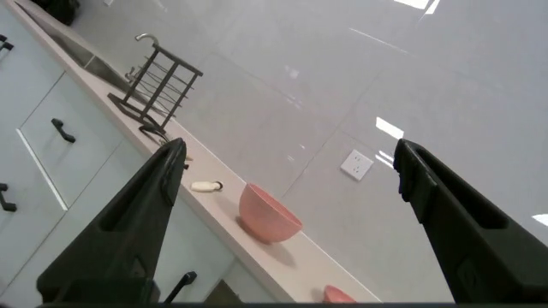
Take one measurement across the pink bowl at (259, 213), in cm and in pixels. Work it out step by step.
Real span: about 12.1 cm
Opposite edges: (240, 199), (289, 237)
Apparent span = sqrt((289 - 240)^2 + (237 - 199)^2) = 62 px
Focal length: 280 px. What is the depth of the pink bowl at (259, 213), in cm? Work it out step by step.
Distance = focal length * real span / apparent span = 280 * 12.1 / 62 = 54.6 cm
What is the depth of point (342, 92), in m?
1.072
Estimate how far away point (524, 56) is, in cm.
87.1
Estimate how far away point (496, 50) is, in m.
0.904
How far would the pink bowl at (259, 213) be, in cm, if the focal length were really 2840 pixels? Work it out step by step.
Distance = focal length * real span / apparent span = 2840 * 12.1 / 62 = 554.3 cm
